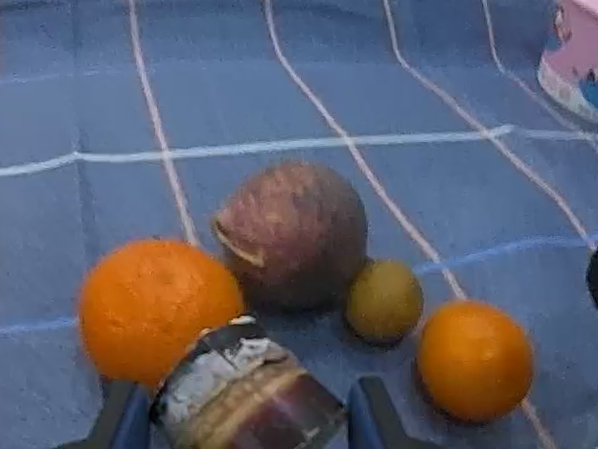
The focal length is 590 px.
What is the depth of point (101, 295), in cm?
15.1
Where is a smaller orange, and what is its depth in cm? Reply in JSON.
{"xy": [475, 362], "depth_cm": 15.4}
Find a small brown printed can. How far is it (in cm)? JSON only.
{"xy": [249, 418], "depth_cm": 10.7}
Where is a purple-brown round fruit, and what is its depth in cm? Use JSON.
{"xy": [296, 234], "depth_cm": 17.0}
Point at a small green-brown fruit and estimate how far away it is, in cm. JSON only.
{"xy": [381, 300], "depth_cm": 17.7}
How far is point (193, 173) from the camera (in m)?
0.251
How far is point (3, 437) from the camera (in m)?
0.145
